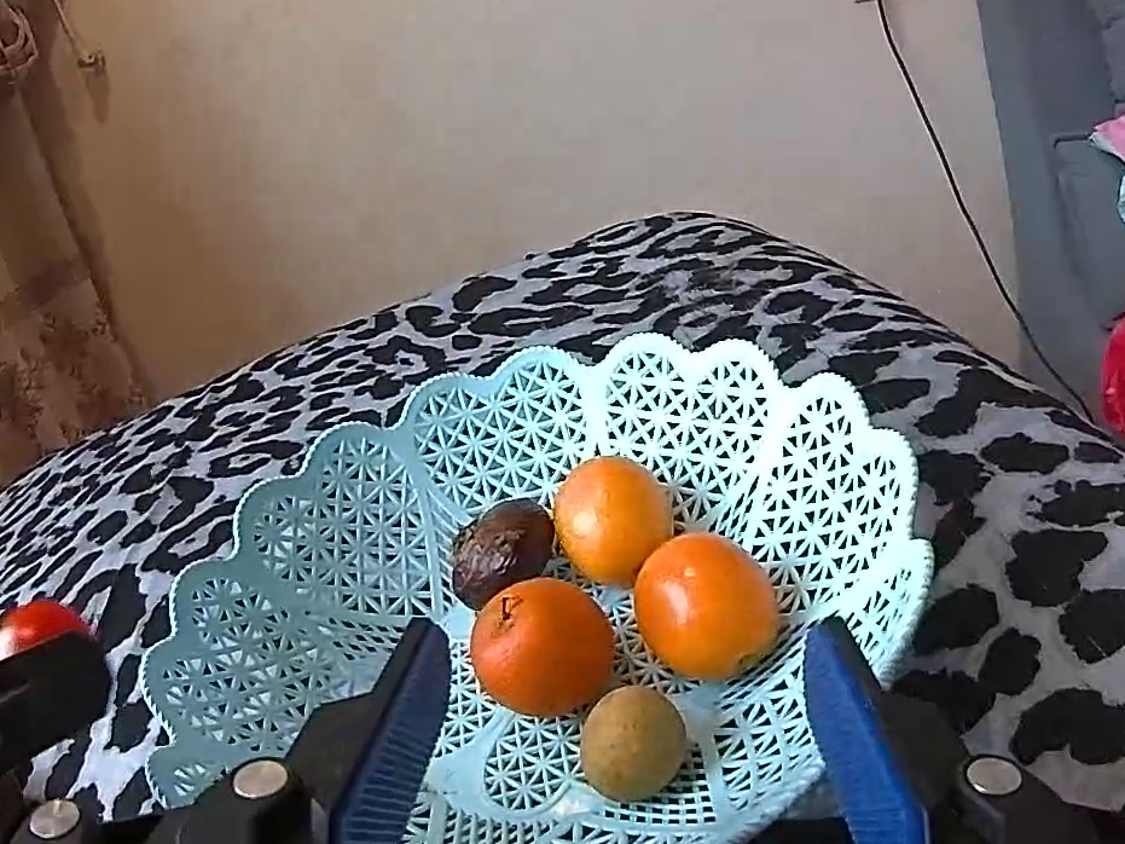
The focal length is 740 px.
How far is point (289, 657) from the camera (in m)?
0.215
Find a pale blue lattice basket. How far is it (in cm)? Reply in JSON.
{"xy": [282, 628], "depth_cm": 22.1}
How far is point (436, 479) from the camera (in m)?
0.275
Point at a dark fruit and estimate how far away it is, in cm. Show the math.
Location: (497, 551)
Opposite edges: (452, 576), (551, 522)
Apparent span = √((551 − 452)² + (576 − 522)²) = 113 px
Physical span ≈ 3.7 cm
Distance from the camera = focal length × physical span ÷ apparent span = 740 × 3.7 ÷ 113 = 24.2 cm
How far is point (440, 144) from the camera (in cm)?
113.3
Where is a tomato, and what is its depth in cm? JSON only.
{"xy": [34, 623], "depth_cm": 11.6}
